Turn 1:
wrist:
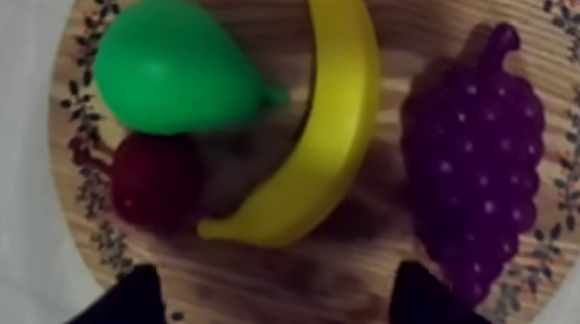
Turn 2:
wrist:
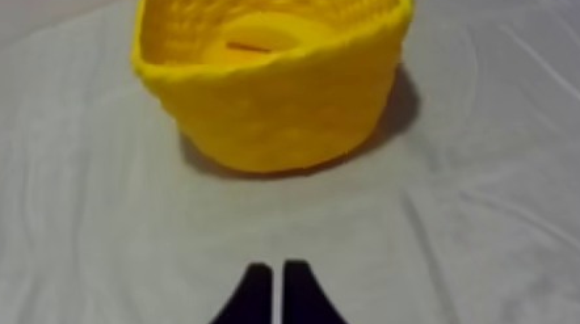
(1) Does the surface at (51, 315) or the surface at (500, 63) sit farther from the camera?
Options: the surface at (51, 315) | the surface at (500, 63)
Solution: the surface at (500, 63)
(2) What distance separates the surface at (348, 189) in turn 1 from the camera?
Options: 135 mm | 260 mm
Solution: 260 mm
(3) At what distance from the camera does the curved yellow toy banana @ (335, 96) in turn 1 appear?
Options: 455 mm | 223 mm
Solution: 223 mm
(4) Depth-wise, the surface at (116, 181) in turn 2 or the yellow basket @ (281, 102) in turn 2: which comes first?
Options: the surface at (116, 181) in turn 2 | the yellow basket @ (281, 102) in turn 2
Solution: the yellow basket @ (281, 102) in turn 2
